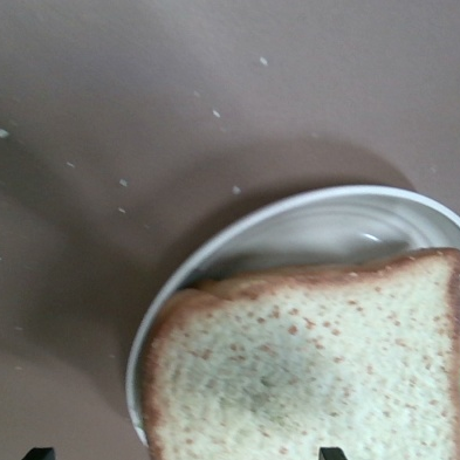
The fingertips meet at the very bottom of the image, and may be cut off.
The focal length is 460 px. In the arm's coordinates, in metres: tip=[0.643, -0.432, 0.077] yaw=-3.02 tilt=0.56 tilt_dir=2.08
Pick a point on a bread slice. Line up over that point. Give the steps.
Bread slice: at (274, 365)
Spot straight below the gripper: (166, 361)
Error right in the image ~ 0.049 m
Error up in the image ~ -0.007 m
Image right, in the arm's axes = (cos(yaw), sin(yaw)) = (cos(-3.02), sin(-3.02)) = (-0.993, -0.121)
Image up, in the arm's axes = (-sin(yaw), cos(yaw)) = (0.121, -0.993)
Move = error right * image right + error up * image up = 0.049 * (-0.993, -0.121) + (-0.007) * (0.121, -0.993) = (-0.050, 0.001) m
New position = tip + move = (0.643, -0.432) + (-0.050, 0.001) = (0.593, -0.431) m
Distance to move = sqrt((-0.050)**2 + 0.001**2) = 0.050 m
Lined up to begin with (within 0.02 m)? 0.050 >= 0.02, so no
